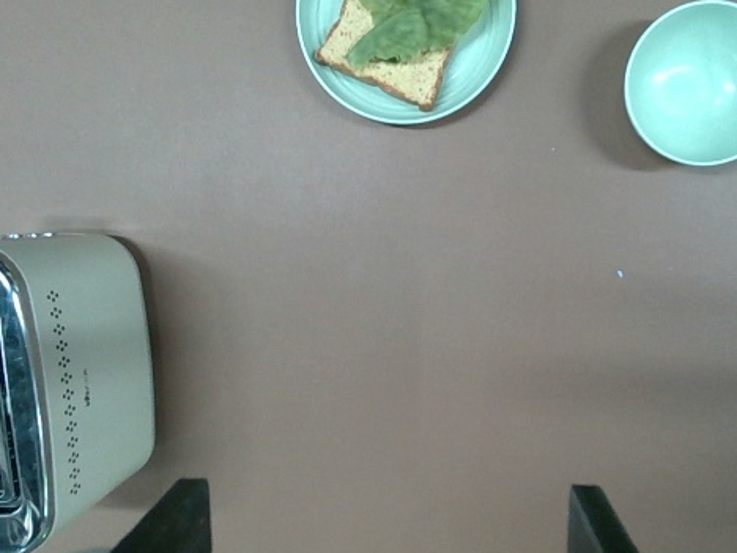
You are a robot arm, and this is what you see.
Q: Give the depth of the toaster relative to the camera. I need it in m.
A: The depth is 0.45 m.
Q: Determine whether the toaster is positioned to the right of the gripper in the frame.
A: no
